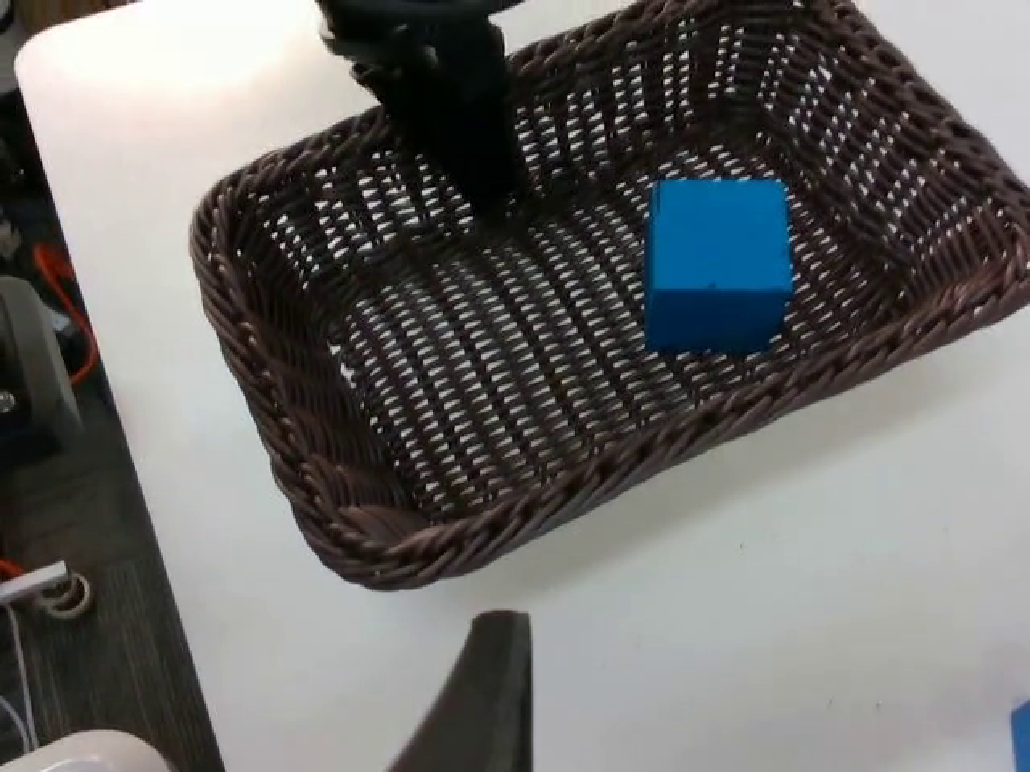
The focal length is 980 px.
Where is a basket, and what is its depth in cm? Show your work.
Location: (456, 390)
Endpoints: (254, 418), (935, 93)
Size in pixels = √((935 − 254)² + (418 − 93)²) = 755 px
Physical size ≈ 35.2 cm
Depth = focal length × physical size ÷ size in pixels = 980 × 35.2 ÷ 755 = 45.7 cm
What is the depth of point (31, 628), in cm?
130.7
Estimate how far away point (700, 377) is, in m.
0.505
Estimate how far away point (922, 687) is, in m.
0.460
